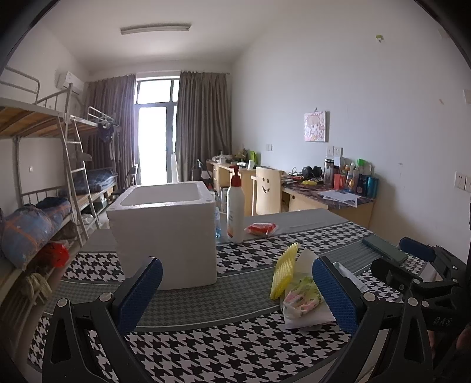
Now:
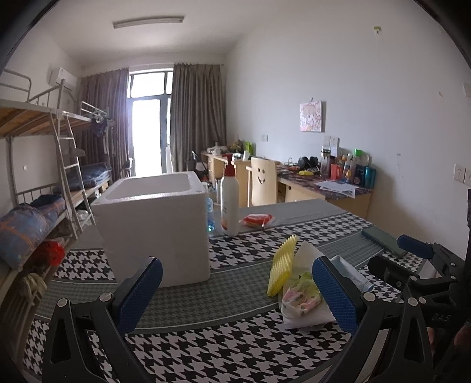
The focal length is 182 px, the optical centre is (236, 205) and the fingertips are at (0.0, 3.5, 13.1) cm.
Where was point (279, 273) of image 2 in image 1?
[281, 278]
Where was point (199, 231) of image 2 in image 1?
[208, 238]
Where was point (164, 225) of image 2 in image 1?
[175, 231]
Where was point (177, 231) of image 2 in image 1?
[187, 237]
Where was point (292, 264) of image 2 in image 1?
[294, 269]
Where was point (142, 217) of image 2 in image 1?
[155, 223]
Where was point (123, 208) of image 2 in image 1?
[136, 214]
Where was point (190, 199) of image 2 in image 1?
[199, 208]
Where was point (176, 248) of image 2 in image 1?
[185, 254]
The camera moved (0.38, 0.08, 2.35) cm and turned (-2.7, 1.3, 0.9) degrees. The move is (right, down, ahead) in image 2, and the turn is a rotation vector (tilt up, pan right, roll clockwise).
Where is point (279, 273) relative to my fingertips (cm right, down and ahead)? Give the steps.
Same point in image 1: (281, 278)
Lens distortion: small
Without the rotation = (281, 278) rotated by (2.7, -1.3, -0.9) degrees = (277, 267)
Disparity in y = 267 - 273 = -6 px, too small to triangulate
Depth ≈ 25.2 cm
Right of the camera ≈ 6.3 cm
Down from the camera ≈ 10.2 cm
From the fingertips = (right, down, depth) - fingertips = (6.3, 10.2, 25.2) - (0.0, 3.5, 13.1) = (6.3, 6.7, 12.1) cm
Between the fingers? no
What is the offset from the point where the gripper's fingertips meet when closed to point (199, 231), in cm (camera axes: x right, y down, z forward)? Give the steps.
Same point in image 1: (208, 238)
Lens distortion: small
Without the rotation = (208, 238) rotated by (2.7, -1.3, -0.9) degrees = (204, 230)
Disparity in x = 204 - 199 = 5 px, too small to triangulate
Depth ≈ 25.5 cm
Right of the camera ≈ -5.4 cm
Down from the camera ≈ 3.7 cm
From the fingertips = (right, down, depth) - fingertips = (-5.4, 3.7, 25.5) - (0.0, 3.5, 13.1) = (-5.4, 0.2, 12.4) cm
Between the fingers? no
